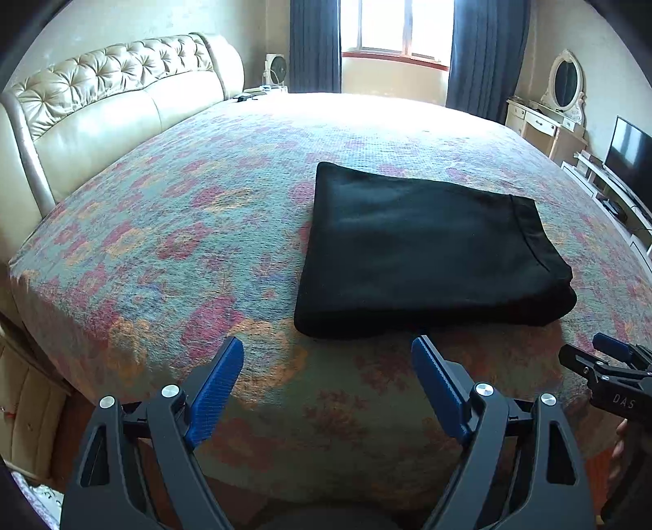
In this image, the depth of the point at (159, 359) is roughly 19.1 centimetres.
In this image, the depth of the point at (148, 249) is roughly 30.1 centimetres.
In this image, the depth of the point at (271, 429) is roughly 16.1 centimetres.
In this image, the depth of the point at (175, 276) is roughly 26.4 centimetres.
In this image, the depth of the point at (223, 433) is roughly 15.7 centimetres.
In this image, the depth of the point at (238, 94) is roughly 137.9 centimetres.
